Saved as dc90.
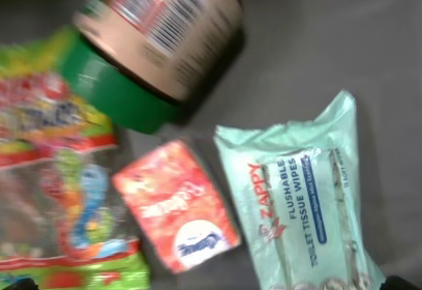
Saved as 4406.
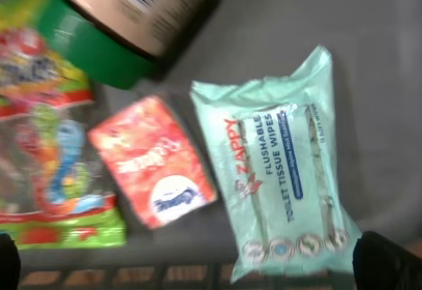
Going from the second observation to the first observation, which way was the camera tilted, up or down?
Up.
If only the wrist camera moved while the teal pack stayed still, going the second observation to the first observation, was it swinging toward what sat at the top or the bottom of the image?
The top.
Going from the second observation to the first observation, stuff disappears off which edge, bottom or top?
Bottom.
